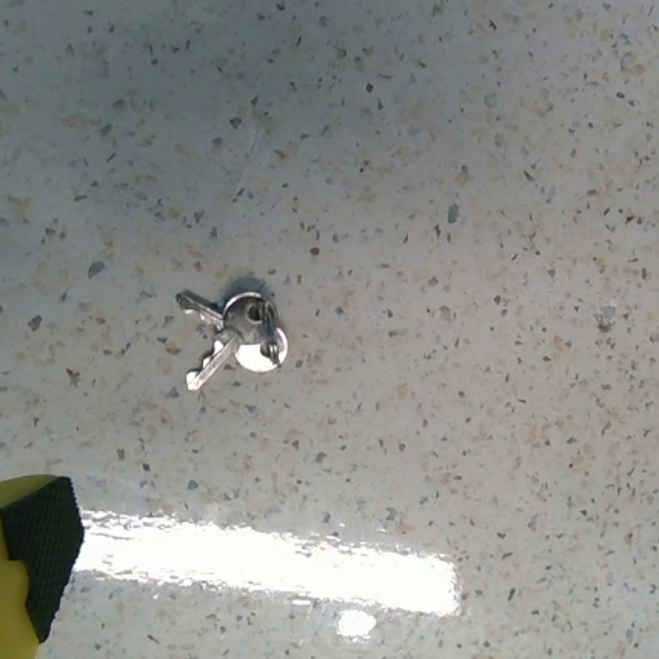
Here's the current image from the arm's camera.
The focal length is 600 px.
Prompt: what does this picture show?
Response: a small bunch of metal keys on a ring lying on a pale speckled surface, with a bright light reflection and part of a yellow and black gripper at the edge.

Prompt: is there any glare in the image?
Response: yes, a bright white strip near the bottom

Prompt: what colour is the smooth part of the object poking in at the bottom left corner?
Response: yellow

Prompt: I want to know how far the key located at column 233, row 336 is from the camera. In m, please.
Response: Looks like 0.15 metres.

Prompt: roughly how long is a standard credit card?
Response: a standard credit card is about 8.6 centimetres long.

